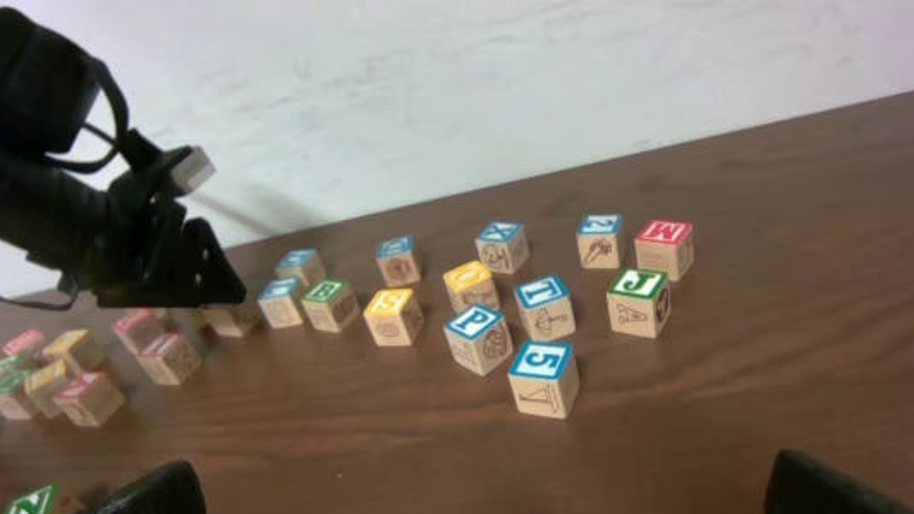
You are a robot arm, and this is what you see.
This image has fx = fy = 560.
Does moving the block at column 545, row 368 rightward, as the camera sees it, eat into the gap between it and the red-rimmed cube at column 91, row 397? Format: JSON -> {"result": "no"}
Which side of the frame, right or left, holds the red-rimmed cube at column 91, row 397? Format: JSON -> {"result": "left"}
